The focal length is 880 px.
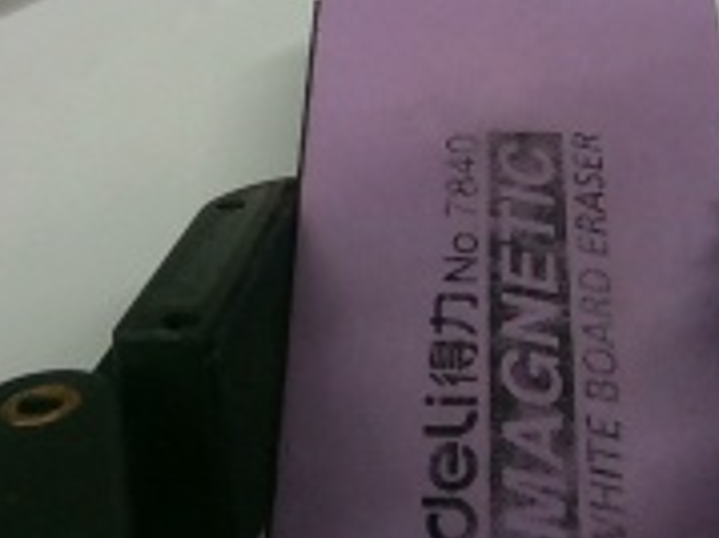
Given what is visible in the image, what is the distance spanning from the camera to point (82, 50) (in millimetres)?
155

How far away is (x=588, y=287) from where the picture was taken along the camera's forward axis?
0.276 ft

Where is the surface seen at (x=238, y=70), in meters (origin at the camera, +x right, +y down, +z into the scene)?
(-0.020, -0.034, 0.147)

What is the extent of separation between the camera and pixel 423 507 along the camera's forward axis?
7.8 cm

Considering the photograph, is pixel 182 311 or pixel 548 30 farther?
pixel 548 30

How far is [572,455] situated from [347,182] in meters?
0.035

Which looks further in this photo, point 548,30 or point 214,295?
point 548,30

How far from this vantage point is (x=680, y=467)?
0.078m

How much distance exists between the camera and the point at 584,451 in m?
0.079

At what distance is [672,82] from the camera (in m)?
0.093

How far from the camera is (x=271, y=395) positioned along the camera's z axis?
0.080m

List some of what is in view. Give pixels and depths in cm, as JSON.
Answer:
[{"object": "purple magnetic whiteboard eraser", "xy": [528, 319], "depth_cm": 8.3}]

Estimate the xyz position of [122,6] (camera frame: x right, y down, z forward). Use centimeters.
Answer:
(-4.2, -4.7, 15.7)

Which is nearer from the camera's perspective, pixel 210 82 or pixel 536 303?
pixel 536 303

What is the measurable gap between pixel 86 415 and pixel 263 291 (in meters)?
0.020

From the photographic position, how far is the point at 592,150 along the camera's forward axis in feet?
0.296

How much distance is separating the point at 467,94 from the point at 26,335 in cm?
8.0
